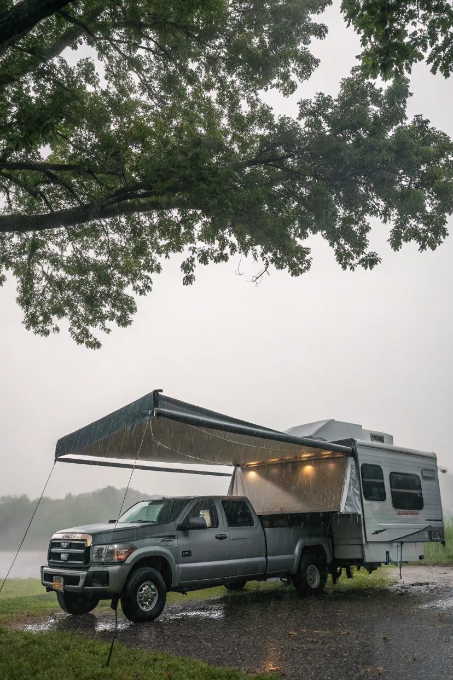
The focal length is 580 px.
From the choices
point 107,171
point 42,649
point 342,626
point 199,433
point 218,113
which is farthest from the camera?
point 218,113

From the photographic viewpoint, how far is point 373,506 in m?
11.5

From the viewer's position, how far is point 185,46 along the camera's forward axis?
1347 centimetres

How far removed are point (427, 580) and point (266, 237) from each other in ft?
29.3

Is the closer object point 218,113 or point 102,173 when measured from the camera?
point 102,173

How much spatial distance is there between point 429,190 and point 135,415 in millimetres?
9540

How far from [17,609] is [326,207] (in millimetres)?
10176

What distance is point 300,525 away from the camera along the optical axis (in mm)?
11062

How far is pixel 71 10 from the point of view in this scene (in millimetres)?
12251

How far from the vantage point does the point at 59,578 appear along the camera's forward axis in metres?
8.51

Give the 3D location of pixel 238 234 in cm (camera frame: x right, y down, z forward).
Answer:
(26, -235, 1279)

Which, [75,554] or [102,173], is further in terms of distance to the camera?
[102,173]

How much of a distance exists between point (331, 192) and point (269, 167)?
1563 mm

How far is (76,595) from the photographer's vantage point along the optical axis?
29.6 feet

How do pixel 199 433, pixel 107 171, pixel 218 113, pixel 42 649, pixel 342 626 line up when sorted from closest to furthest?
pixel 42 649 < pixel 342 626 < pixel 199 433 < pixel 107 171 < pixel 218 113

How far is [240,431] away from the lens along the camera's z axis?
28.2ft

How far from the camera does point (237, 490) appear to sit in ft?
45.8

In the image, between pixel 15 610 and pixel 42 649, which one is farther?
pixel 15 610

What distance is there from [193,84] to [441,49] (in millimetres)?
7384

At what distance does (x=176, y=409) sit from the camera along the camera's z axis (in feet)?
24.8

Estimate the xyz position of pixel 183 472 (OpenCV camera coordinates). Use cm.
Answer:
(-103, 313, 1360)

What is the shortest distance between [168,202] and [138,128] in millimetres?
1742

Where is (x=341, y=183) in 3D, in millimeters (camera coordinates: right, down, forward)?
(2667, -3644, 13514)
